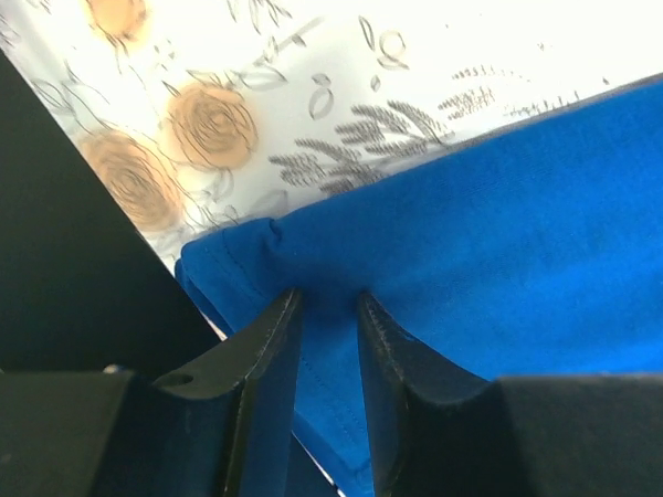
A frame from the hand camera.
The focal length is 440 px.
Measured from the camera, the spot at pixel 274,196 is 13.4 centimetres away.
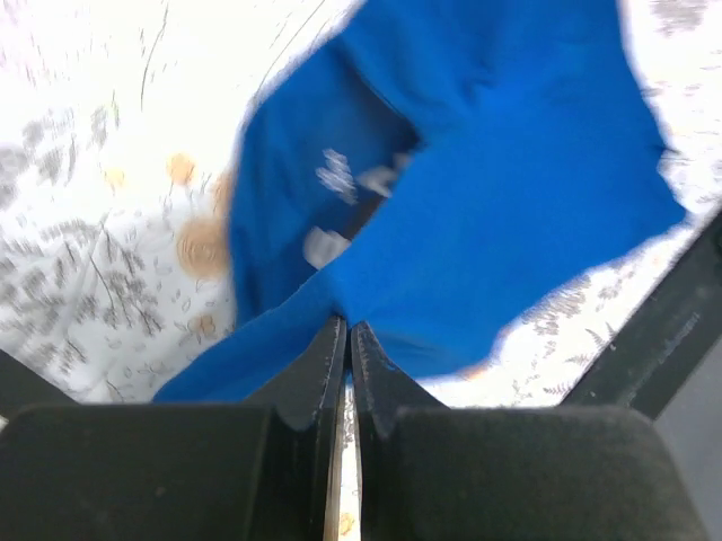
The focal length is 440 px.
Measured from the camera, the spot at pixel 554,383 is 42.5 centimetres away.
